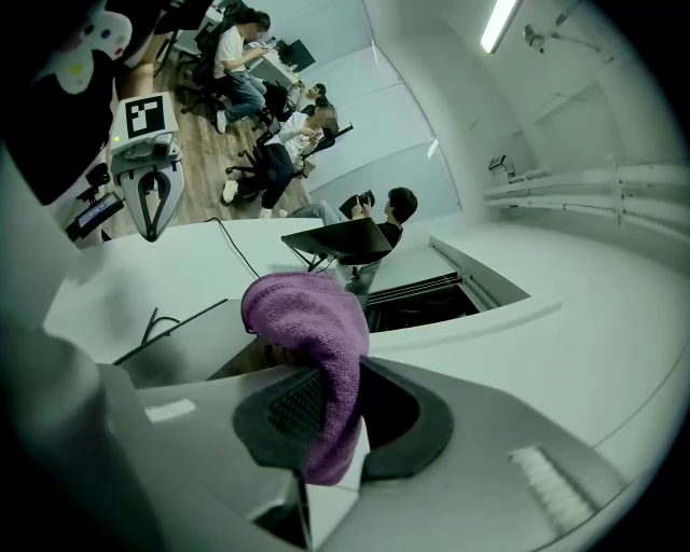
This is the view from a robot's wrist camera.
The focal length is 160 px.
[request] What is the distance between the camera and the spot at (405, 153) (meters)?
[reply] 2.19 m
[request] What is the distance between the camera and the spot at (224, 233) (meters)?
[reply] 0.51 m
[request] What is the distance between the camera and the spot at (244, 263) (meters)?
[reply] 0.57 m
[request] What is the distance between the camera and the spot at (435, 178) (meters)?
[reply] 2.20 m
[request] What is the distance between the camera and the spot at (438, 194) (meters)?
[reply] 2.28 m
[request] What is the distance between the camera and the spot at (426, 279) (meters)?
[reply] 1.44 m
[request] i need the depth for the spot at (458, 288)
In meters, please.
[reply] 1.18 m
